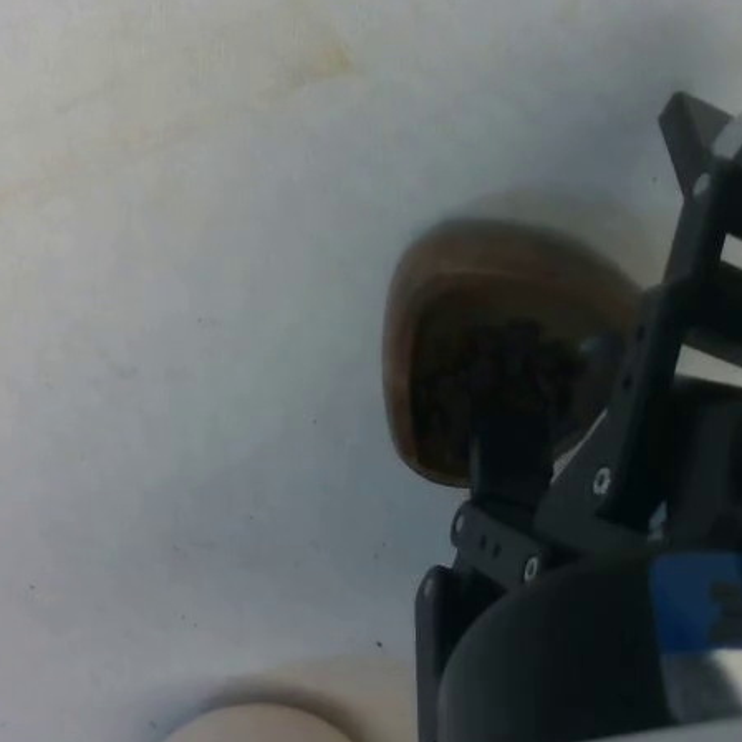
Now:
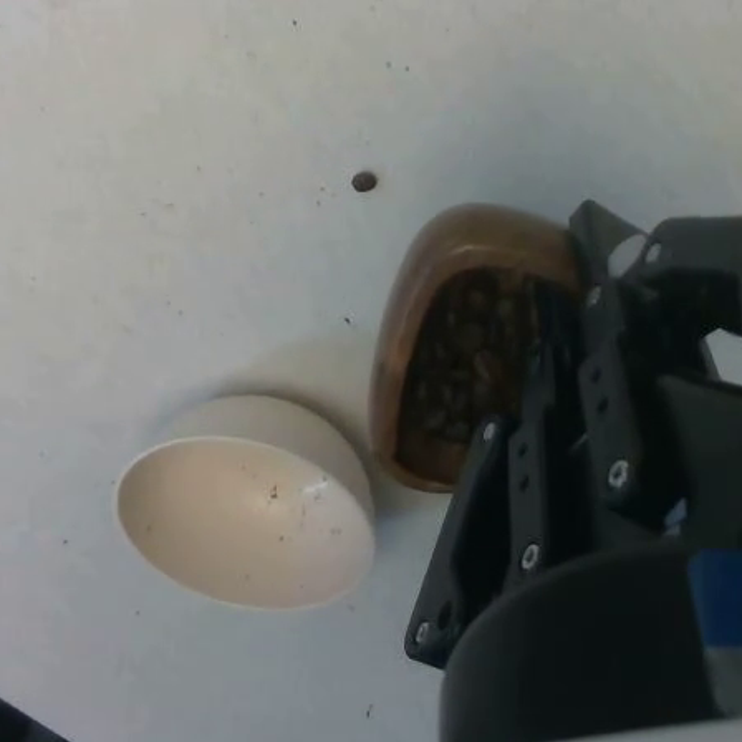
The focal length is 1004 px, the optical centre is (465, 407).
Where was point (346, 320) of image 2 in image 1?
[377, 643]
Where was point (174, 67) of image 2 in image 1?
[247, 441]
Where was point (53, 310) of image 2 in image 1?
[48, 615]
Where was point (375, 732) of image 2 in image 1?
out of view
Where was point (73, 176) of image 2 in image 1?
[103, 513]
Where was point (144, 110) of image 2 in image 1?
[202, 470]
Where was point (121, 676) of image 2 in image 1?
out of view
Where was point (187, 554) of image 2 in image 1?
out of view
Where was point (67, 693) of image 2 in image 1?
out of view
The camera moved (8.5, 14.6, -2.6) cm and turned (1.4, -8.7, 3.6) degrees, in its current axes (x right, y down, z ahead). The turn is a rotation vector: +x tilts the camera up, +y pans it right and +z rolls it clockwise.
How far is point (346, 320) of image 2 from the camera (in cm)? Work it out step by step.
In image 1: (377, 643)
Lens distortion: small
Without the rotation = (377, 643) rotated by (-1.4, 8.7, -3.6) degrees = (545, 669)
Disparity in y = 669 - 320 = 349 px
Pixels from centre = 669 - 407 = 262 px
Depth = (focal length · move down - pixels from centre · move ahead) / disparity = (1004 · 14.6 - 262 · (-2.6)) / 349 = (14658.4 - (-681.2)) / 349 = 15339.6 / 349 = 44.0 cm
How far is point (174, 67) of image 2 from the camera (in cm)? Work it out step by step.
In image 1: (247, 441)
Lens distortion: small
Without the rotation = (247, 441) rotated by (-1.4, 8.7, -3.6) degrees = (406, 473)
Disparity in y = 473 - 67 = 406 px
Pixels from centre = 473 - 407 = 66 px
Depth = (focal length · move down - pixels from centre · move ahead) / disparity = (1004 · 14.6 - 66 · (-2.6)) / 406 = (14658.4 - (-171.6)) / 406 = 14830 / 406 = 36.5 cm
